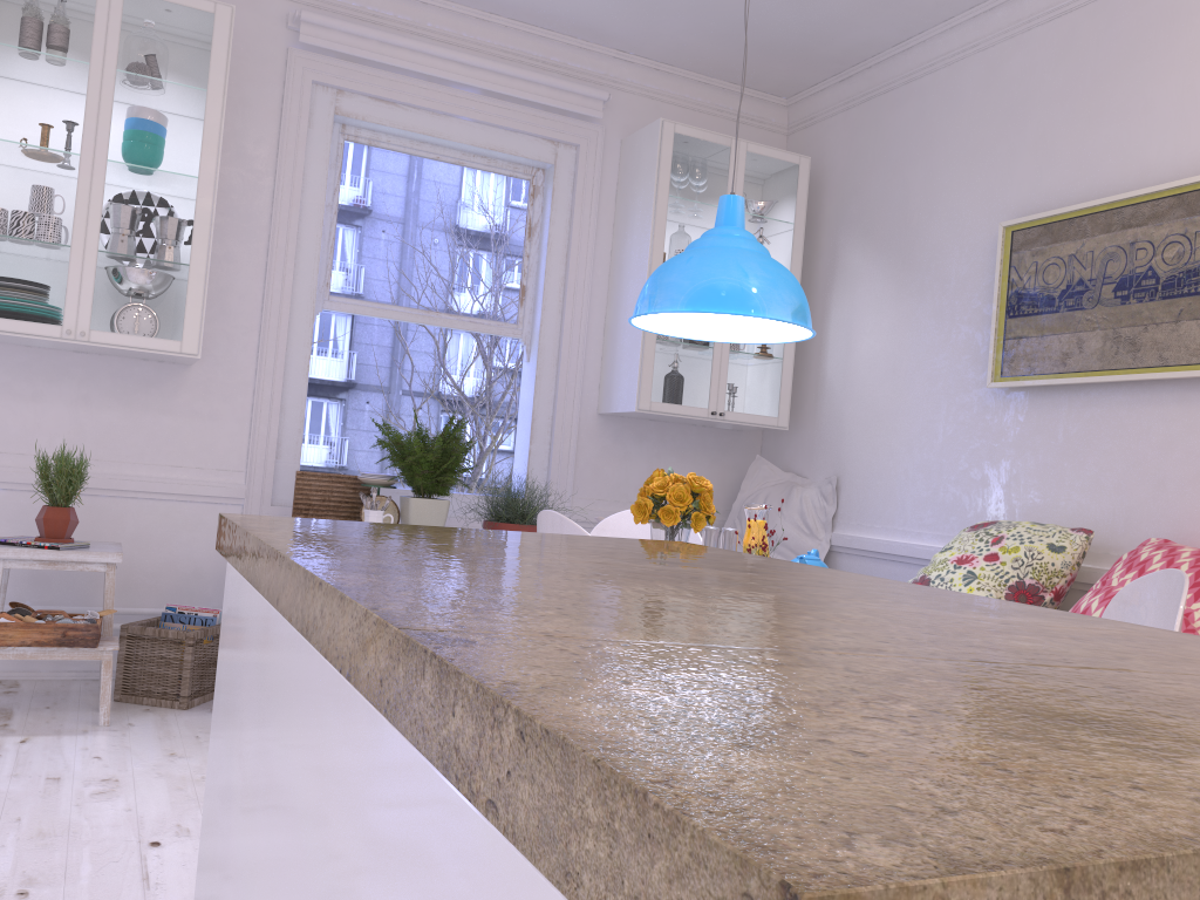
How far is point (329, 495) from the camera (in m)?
4.074
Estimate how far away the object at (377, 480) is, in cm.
407.0
